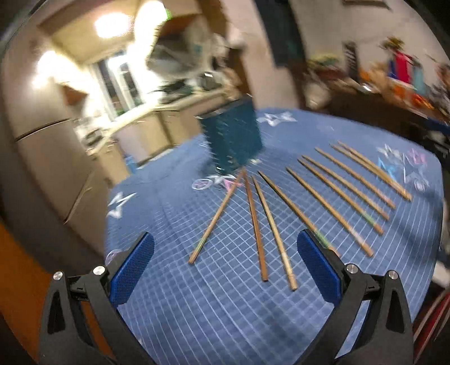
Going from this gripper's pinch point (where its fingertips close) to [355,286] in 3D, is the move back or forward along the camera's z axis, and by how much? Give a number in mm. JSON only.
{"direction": "back", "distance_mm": 82}

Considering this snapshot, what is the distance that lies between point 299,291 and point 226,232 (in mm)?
144

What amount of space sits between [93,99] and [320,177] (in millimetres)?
3454

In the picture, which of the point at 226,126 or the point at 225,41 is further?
the point at 225,41

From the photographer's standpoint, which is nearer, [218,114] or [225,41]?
[218,114]

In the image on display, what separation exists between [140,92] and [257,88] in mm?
2488

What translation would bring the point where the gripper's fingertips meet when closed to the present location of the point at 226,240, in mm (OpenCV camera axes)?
(0, 47, 123)

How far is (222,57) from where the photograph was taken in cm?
114.5

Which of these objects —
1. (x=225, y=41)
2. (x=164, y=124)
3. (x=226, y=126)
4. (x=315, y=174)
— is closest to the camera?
(x=315, y=174)

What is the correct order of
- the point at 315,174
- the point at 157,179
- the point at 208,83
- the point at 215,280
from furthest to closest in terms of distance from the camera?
the point at 208,83 → the point at 157,179 → the point at 315,174 → the point at 215,280

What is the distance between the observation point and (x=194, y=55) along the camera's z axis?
1.615 meters

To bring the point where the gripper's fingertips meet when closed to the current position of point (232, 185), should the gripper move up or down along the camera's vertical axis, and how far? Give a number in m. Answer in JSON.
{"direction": "up", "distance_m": 0.037}

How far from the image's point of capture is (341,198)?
0.787 feet

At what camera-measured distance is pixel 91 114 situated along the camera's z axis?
7.096ft

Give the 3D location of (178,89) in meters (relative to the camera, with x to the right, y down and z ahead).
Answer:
(-0.578, -1.172, 1.803)

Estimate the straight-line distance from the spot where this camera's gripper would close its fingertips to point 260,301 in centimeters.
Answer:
11.3

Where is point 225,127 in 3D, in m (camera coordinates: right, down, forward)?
(-0.003, -0.121, 0.344)

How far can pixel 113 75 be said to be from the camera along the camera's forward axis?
218.6cm

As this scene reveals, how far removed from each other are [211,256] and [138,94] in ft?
11.364

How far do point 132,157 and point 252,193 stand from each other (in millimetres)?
2534

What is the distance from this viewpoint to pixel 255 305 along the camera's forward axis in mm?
163

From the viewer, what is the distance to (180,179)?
1.428ft

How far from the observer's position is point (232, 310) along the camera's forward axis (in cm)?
16.5

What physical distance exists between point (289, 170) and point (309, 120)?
0.300m

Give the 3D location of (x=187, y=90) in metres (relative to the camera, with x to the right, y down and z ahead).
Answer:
(-0.453, -1.134, 1.792)

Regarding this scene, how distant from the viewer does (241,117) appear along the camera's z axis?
0.360m

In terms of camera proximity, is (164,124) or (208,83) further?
(164,124)
